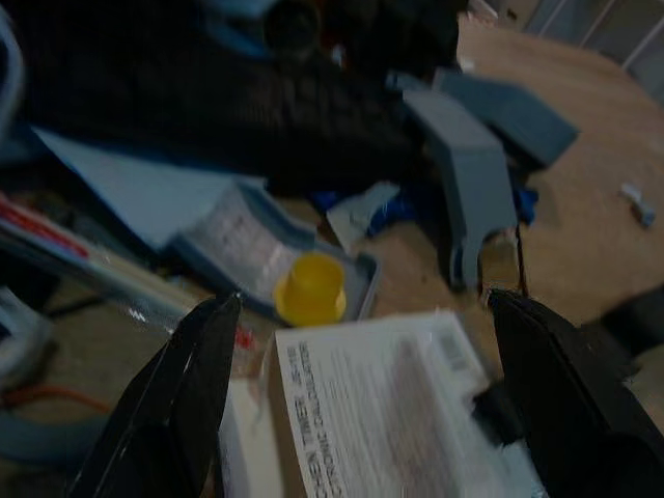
So how far away from us is the white packet at [385, 416] in this picture?
[A] 60 mm
[B] 203 mm
[C] 135 mm
[D] 90 mm

C

Which one is deeper in the image, pixel [68, 119] or pixel [297, 106]?
[A] pixel [68, 119]
[B] pixel [297, 106]

B

Find the depth of pixel [553, 469].
[A] 76 mm
[B] 351 mm
[C] 35 mm
[D] 163 mm

A

How far is pixel [348, 411] from me, looking through this camera?
[A] 885 mm
[B] 250 mm
[C] 133 mm
[D] 471 mm

C

What's the distance from my viewpoint to pixel [188, 132]?
[A] 1384 mm
[B] 355 mm
[C] 180 mm
[D] 701 mm

C

Calculate the distance from the white packet at [385, 416] to pixel [553, 469].
[A] 65 mm
[B] 39 mm

A

